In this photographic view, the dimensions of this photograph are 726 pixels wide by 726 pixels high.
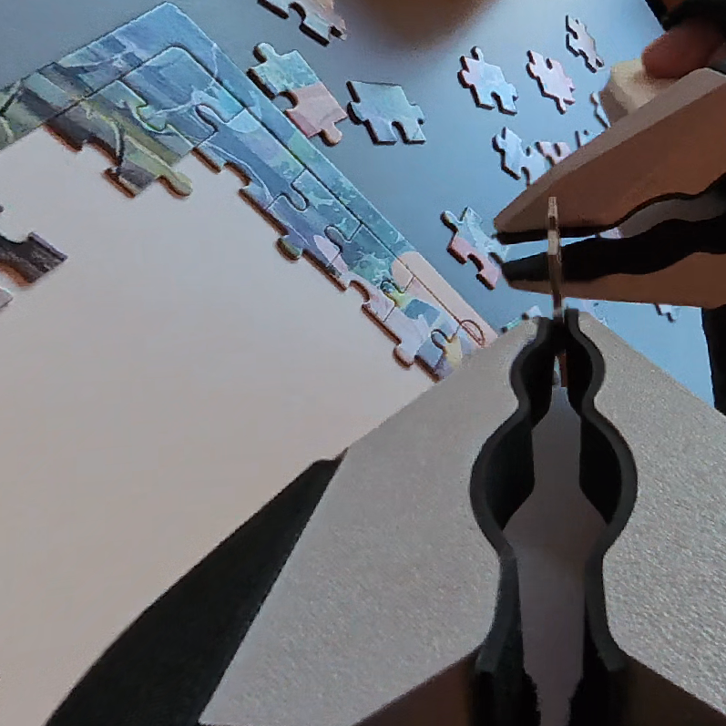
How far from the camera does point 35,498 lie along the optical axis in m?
0.228

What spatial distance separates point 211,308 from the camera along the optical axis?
278mm

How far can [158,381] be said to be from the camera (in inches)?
10.15

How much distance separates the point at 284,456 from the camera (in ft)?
0.894

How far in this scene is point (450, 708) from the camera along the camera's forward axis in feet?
0.225

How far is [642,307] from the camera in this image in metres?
0.453

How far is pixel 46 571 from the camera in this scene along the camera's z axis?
22.2cm

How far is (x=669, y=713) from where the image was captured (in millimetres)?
61

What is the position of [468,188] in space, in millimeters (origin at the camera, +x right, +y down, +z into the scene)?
(59, -91, 387)

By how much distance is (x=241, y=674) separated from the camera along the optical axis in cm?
7.4
